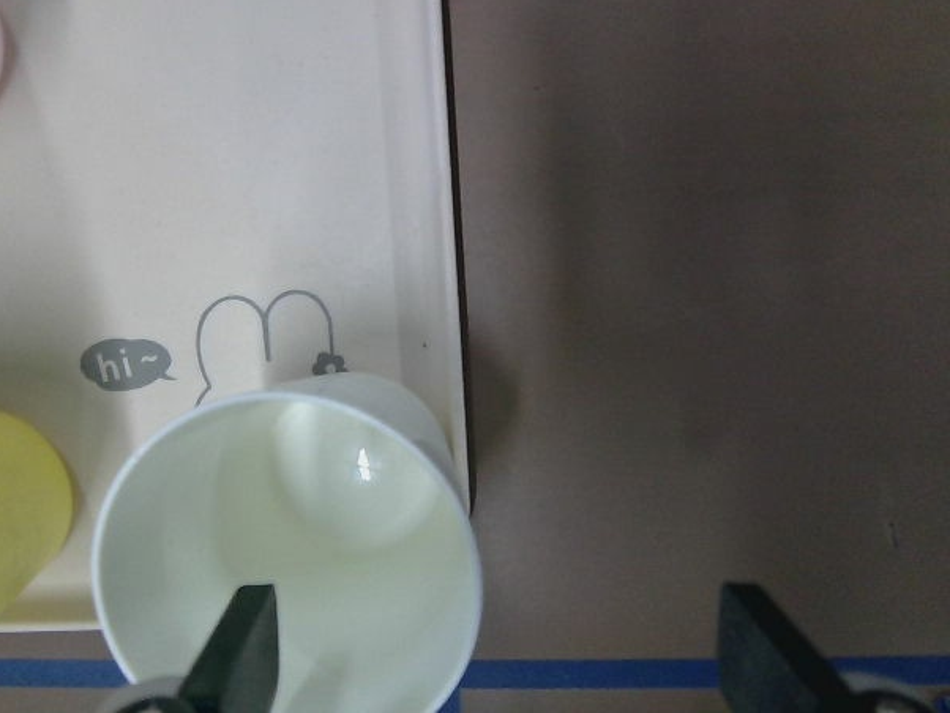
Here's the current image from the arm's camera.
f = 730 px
Query: Is the arm lined up on the cup near (x=313, y=485), give or take 0.029 m? (yes/no)
Result: no
Query: In the direction the gripper is pointing, how far off is the cup near (x=313, y=485)?
Result: 0.069 m
